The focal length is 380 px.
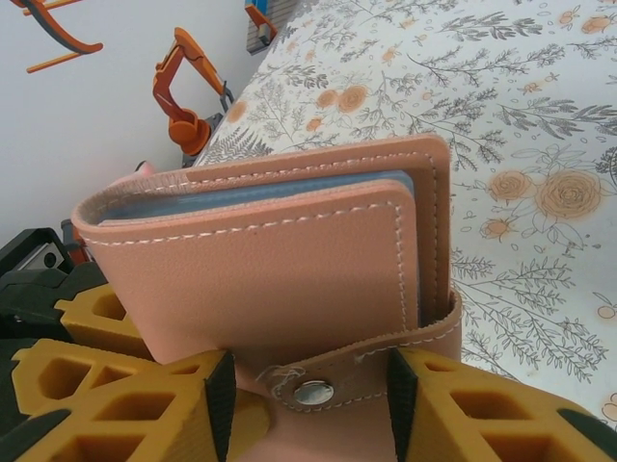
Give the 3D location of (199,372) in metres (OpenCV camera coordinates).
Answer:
(-0.023, 0.030, 0.079)

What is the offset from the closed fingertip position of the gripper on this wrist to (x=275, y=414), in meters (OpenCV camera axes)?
(-0.010, 0.017, 0.010)

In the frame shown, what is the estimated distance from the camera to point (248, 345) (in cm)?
9.1

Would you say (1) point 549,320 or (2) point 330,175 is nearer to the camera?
(2) point 330,175

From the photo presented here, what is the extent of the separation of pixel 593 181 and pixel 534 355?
0.440 ft

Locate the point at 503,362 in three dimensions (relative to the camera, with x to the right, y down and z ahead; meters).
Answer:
(0.134, 0.092, 0.261)

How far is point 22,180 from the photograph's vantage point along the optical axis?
0.52 metres

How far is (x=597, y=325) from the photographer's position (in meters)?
0.24

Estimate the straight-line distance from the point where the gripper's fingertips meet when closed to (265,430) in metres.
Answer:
0.03

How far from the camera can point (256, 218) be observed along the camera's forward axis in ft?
0.23

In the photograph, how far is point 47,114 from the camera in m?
0.52

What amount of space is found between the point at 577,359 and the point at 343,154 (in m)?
0.25

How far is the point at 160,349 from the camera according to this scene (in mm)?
97

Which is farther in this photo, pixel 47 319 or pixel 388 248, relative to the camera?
pixel 47 319

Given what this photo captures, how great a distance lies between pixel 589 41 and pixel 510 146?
11.0 centimetres

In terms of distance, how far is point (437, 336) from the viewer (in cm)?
8.7

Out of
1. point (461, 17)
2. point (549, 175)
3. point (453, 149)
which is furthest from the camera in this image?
point (461, 17)

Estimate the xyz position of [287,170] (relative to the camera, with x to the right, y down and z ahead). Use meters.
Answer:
(-0.005, -0.013, 0.082)

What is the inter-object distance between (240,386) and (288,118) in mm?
453

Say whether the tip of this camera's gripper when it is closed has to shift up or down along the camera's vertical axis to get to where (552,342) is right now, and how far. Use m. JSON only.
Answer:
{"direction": "down", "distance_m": 0.040}

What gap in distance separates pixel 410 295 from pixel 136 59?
62.4cm

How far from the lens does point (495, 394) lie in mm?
70

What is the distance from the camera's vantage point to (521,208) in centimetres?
29.6

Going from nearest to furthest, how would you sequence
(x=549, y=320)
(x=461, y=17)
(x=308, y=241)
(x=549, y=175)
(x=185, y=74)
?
(x=308, y=241)
(x=549, y=320)
(x=549, y=175)
(x=461, y=17)
(x=185, y=74)

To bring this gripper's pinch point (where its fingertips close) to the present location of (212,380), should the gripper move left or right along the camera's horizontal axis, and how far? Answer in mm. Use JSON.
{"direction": "left", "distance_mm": 20}

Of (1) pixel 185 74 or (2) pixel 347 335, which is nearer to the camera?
(2) pixel 347 335

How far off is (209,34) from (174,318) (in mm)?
656
